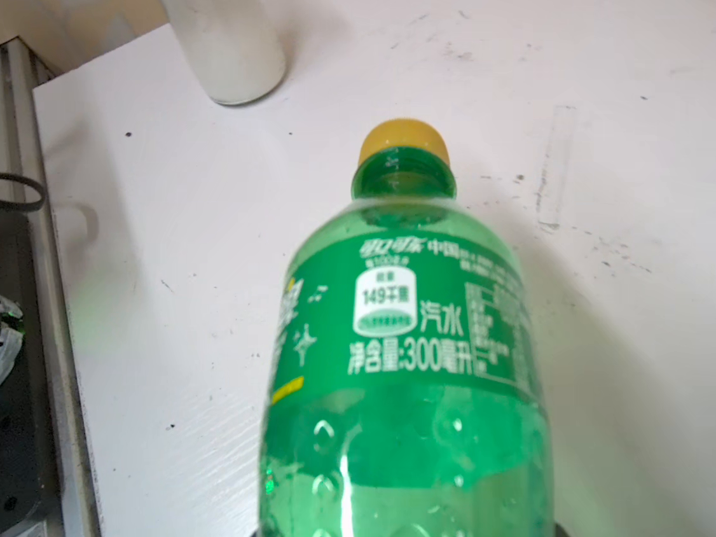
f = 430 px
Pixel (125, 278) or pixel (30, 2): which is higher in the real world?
Pixel (30, 2) is higher.

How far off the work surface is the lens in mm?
It's 198mm up.

